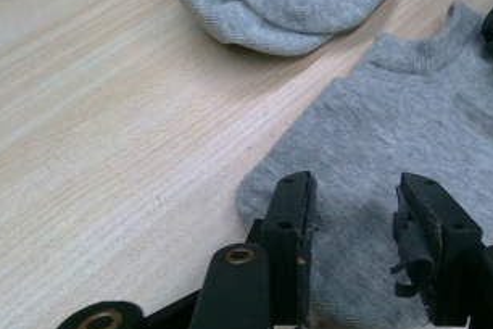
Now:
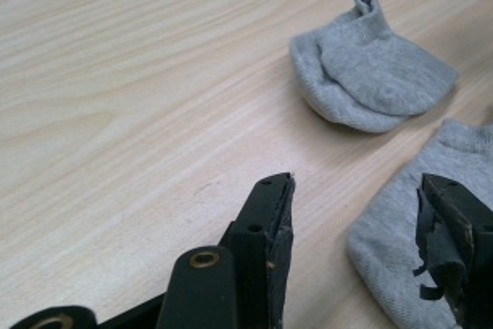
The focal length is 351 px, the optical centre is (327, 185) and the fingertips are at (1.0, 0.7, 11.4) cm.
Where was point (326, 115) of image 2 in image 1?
[225, 39]
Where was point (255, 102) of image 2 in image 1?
[136, 29]
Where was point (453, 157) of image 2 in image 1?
[386, 80]
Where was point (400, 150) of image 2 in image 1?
[322, 76]
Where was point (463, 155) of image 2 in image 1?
[398, 77]
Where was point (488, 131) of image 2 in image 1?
[430, 46]
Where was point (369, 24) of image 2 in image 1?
out of view
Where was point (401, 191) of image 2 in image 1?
[315, 124]
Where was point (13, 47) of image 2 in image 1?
out of view
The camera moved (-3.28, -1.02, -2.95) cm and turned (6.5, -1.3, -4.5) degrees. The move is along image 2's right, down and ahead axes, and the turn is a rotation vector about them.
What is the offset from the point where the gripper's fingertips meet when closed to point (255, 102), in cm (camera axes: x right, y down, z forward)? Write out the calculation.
Match in image 1: (136, 29)
Lens distortion: small
With the camera's turn undone = (136, 29) rotated by (-6.5, 1.3, 4.5) degrees = (165, 63)
Parallax in x = 165 - 255 = -90 px
Pixels from centre = 165 - 327 = -162 px
Depth = (focal length * move right - pixels from centre * move ahead) / parallax = (351 * (-3.28) - (-162) * (-2.95)) / (-90) = (-1151.28 - 477.9) / (-90) = -1629.18 / (-90) = 18.1 cm
Right of the camera = (x - centre x) * depth / focal length = (255 - 327) * 18.1 / 351 = -3.7 cm
Down from the camera = (y - centre y) * depth / focal length = (102 - 185) * 18.1 / 351 = -4.3 cm
From the fingertips = (right, down, depth) - fingertips = (-3.7, -4.3, 18.1) - (1.0, 0.7, 11.4) = (-4.7, -5.0, 6.7) cm
Between the fingers? no
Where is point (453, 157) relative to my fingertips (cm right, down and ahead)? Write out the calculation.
Match in image 1: (386, 80)
Lens distortion: small
With the camera's turn undone = (386, 80) rotated by (-6.5, 1.3, 4.5) degrees = (399, 127)
Parallax in x = 399 - 453 = -54 px
Pixels from centre = 399 - 327 = 72 px
Depth = (focal length * move right - pixels from centre * move ahead) / parallax = (351 * (-3.28) - 72 * (-2.95)) / (-54) = (-1151.28 - (-212.4)) / (-54) = -938.88 / (-54) = 17.4 cm
Right of the camera = (x - centre x) * depth / focal length = (453 - 327) * 17.4 / 351 = 6.2 cm
Down from the camera = (y - centre y) * depth / focal length = (157 - 185) * 17.4 / 351 = -1.4 cm
From the fingertips = (right, down, depth) - fingertips = (6.2, -1.4, 17.4) - (1.0, 0.7, 11.4) = (5.2, -2.1, 6.0) cm
Between the fingers? no
